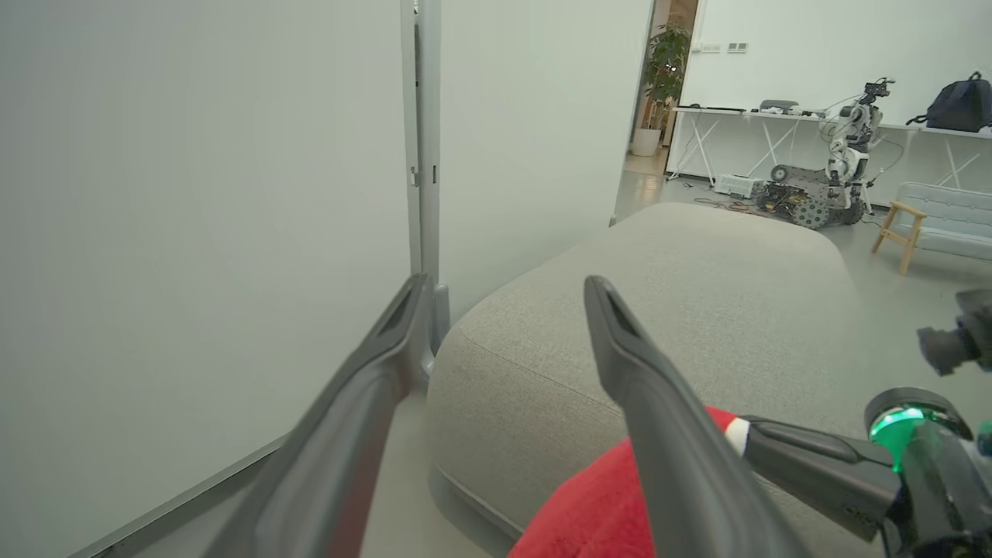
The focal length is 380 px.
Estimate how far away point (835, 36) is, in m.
2.845
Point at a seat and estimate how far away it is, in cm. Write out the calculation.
Location: (698, 294)
Edges: (425, 415), (856, 294)
Size in the image = √((856 - 425)² + (415 - 294)²) = 448 px
Real size ≈ 71.9 cm
Distance from the camera = focal length × real size / size in the image = 380 × 71.9 / 448 = 61.0 cm
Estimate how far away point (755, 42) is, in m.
3.229
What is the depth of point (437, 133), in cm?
71.6
